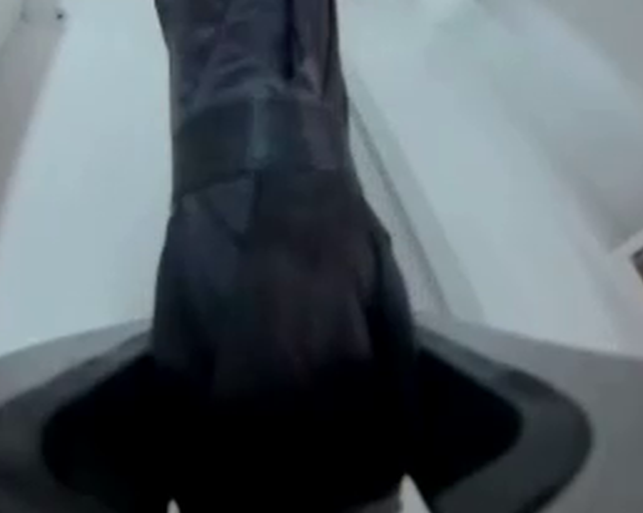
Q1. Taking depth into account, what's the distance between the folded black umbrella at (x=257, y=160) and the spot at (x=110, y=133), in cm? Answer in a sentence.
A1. In the real scene, the folded black umbrella at (x=257, y=160) and the spot at (x=110, y=133) are separated by 21.5 cm, point to point.

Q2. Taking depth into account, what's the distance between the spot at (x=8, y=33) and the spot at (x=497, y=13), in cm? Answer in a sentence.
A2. In the real scene, the spot at (x=8, y=33) and the spot at (x=497, y=13) are separated by 98.7 cm, point to point.

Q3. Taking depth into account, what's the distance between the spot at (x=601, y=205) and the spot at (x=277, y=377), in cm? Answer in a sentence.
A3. In the real scene, the spot at (x=601, y=205) and the spot at (x=277, y=377) are separated by 62.5 cm, point to point.

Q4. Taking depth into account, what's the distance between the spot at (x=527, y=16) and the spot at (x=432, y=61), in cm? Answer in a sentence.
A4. In the real scene, the spot at (x=527, y=16) and the spot at (x=432, y=61) are separated by 51.2 cm, point to point.

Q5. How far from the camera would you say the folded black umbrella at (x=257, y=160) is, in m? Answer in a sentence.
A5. The depth of the folded black umbrella at (x=257, y=160) is 0.089 m.

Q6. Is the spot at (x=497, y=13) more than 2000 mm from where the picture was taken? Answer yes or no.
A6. No

